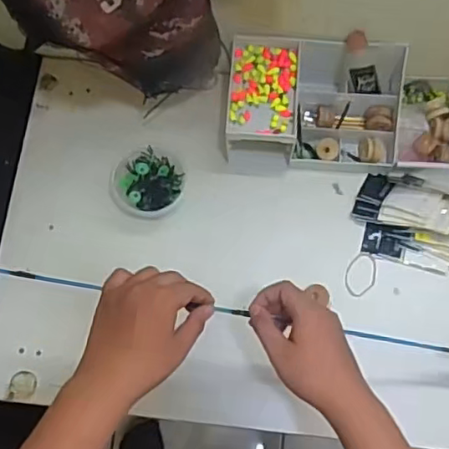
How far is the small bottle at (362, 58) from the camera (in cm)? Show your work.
Edge pixels: (359, 29), (363, 94)
True size ≈ 8.6 cm
Size in the image = √((363 - 359)² + (94 - 29)²) = 65 px
Focal length ≈ 600 px
Distance from the camera = focal length · true size / size in the image = 600 · 8.6 / 65 = 79.4 cm
